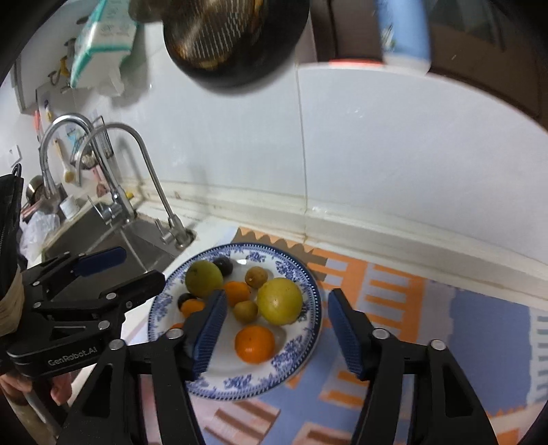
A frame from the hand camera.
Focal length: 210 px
Distance of the orange at (x=254, y=343) from camera < 30 cm? Yes or no?
Answer: yes
What's the range from the camera to the yellow fruit at (x=280, y=300)? Answer in cm. Reply in plain English.
Answer: Looks like 19.9 cm.
Could you estimate how far the faucet at (x=160, y=194) is from the camera? Answer in cm. Reply in plain English.
Answer: 31.2 cm or so.
How far do you reckon the plate at (x=291, y=353) is from the yellow fruit at (x=280, y=300)? Answer in cm. Reply in plain English.
Answer: Roughly 5.6 cm in a straight line.
